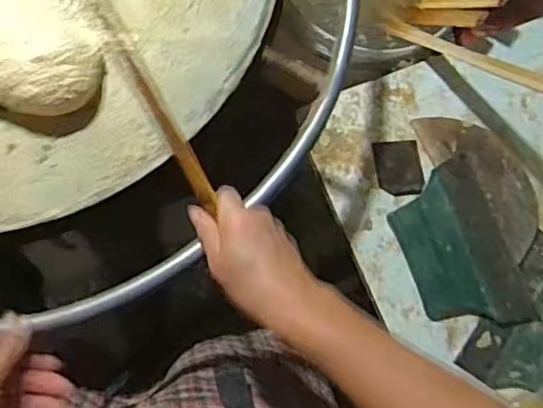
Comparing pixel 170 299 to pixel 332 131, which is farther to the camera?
pixel 170 299

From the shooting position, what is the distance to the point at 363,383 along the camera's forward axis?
433 mm

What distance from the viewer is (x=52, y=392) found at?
0.526 metres

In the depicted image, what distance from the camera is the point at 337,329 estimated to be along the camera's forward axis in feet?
1.467

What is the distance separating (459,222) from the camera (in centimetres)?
75.9

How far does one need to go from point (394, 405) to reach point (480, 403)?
5.2 cm

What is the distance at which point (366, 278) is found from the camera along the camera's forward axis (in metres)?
0.740

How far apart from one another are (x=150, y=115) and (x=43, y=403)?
0.904ft

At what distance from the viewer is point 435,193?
75.8 centimetres

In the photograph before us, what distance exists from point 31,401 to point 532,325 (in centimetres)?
57.8

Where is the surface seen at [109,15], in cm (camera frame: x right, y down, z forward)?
(-15.6, -18.1, 50.4)

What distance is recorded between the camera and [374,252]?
29.10 inches

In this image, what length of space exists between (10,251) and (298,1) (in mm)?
910

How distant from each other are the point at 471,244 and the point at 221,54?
410 mm

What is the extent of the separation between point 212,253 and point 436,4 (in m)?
0.550

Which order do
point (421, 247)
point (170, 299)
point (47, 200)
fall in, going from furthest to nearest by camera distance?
point (170, 299), point (421, 247), point (47, 200)

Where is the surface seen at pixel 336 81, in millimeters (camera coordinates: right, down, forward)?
(64, -128, 578)

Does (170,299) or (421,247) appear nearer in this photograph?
(421,247)

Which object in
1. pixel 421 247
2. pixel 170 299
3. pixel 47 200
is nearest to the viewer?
pixel 47 200

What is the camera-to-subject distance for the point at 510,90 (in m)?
0.807

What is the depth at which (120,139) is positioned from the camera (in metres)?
0.516

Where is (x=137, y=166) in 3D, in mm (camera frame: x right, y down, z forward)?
(-128, -36, 521)
